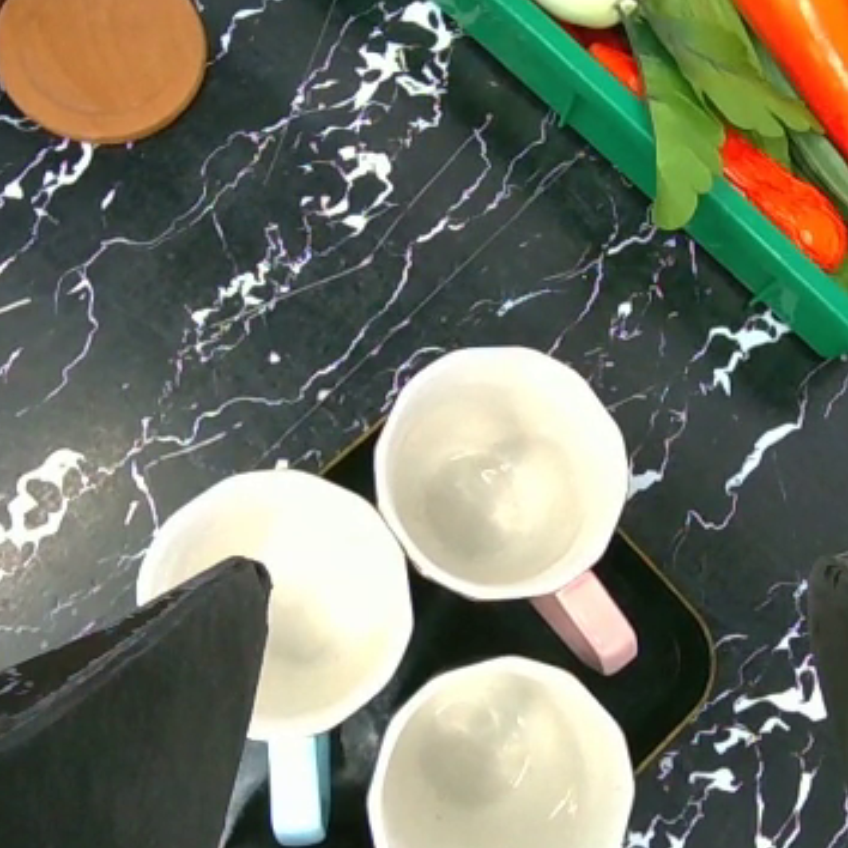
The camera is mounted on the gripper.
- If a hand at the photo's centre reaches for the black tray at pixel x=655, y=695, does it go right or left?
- right
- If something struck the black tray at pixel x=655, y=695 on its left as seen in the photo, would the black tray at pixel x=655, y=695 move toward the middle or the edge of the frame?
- the edge
